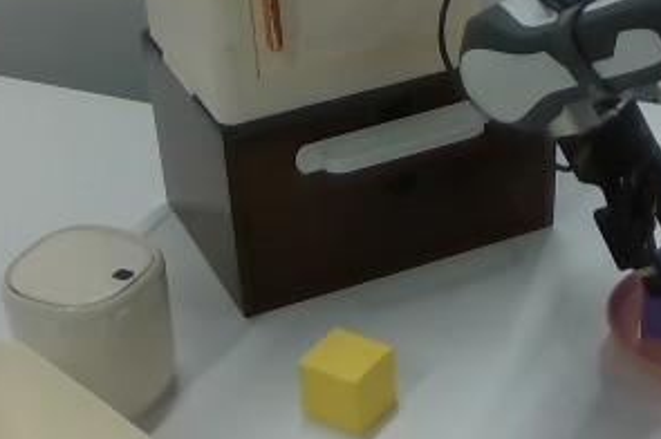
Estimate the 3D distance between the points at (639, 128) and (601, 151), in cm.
4.0
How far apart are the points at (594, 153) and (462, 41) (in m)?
0.191
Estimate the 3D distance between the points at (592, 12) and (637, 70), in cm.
5.1
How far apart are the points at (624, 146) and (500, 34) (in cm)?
21.3
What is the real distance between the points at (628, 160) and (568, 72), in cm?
22.5
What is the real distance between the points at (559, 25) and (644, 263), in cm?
29.0
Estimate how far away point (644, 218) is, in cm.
118.1
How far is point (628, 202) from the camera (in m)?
1.172
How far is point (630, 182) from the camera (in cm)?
118.4
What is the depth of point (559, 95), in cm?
98.8
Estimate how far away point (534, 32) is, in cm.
97.8
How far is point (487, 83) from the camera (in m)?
1.026
